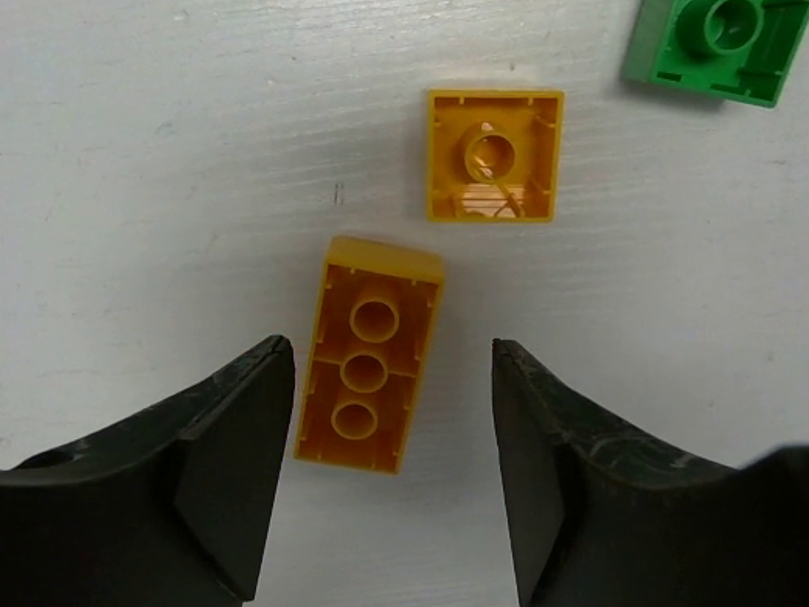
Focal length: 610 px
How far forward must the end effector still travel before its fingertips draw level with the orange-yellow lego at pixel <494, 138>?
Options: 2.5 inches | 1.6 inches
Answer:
1.6 inches
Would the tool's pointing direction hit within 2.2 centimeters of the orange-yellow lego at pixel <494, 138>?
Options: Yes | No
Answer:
No
